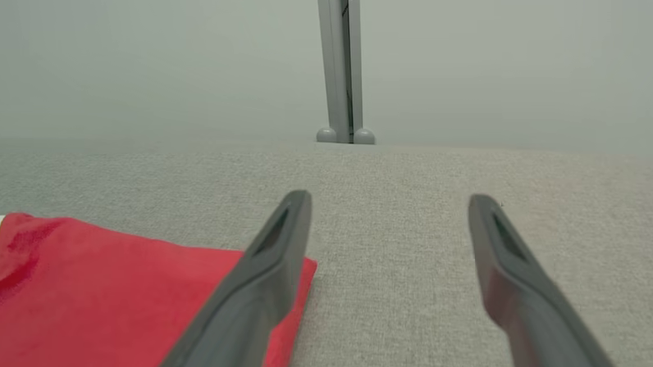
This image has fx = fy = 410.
| pixel of the garment | (35, 335) |
| the point at (628, 231) to the point at (625, 138) straight line | 45.8 centimetres |
| the point at (443, 276) distance from viewpoint | 25.5 centimetres |
